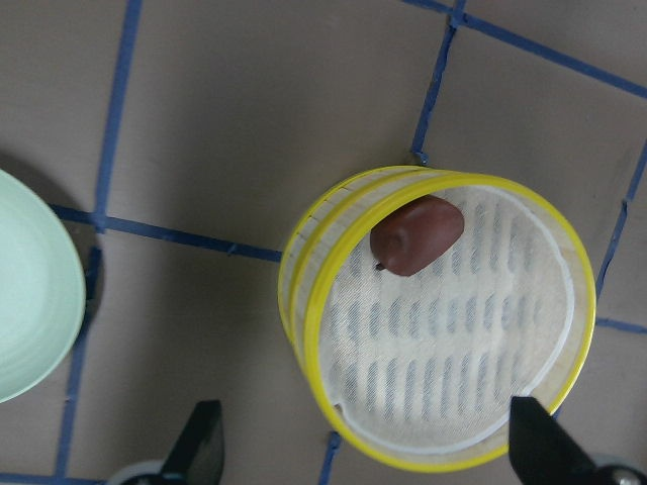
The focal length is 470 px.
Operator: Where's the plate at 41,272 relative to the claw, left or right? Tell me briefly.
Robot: Relative to my fingers, the plate at 41,272 is on my left.
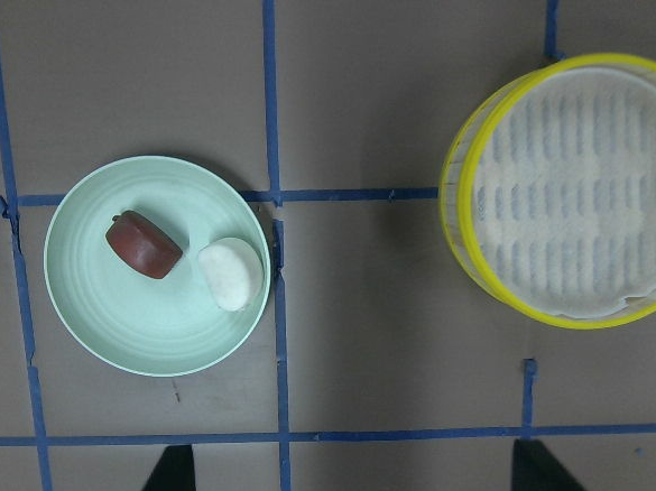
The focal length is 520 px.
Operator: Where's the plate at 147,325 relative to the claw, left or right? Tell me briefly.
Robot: Relative to my fingers, the plate at 147,325 is on my left.
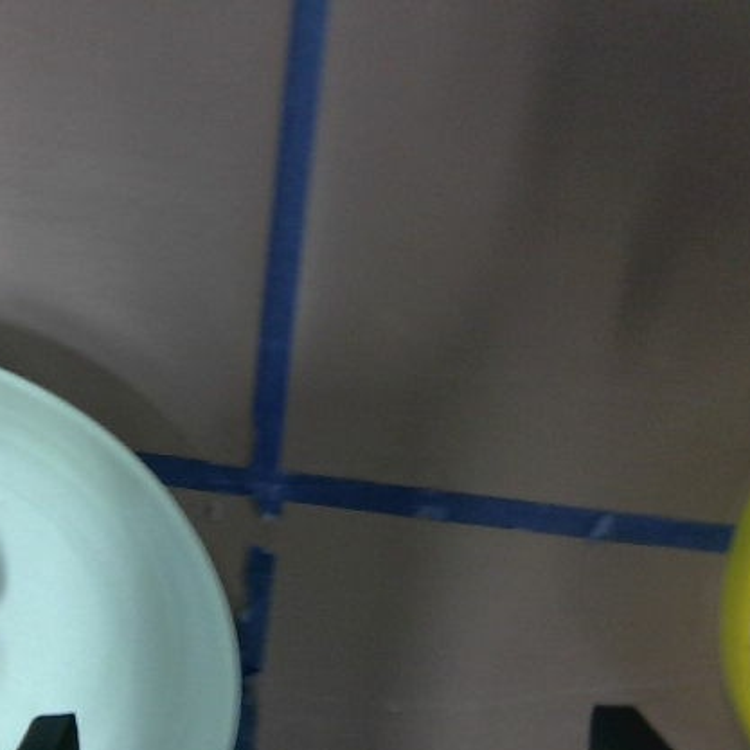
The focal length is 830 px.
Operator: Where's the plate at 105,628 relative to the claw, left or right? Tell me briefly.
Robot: Relative to my fingers, the plate at 105,628 is on my left.
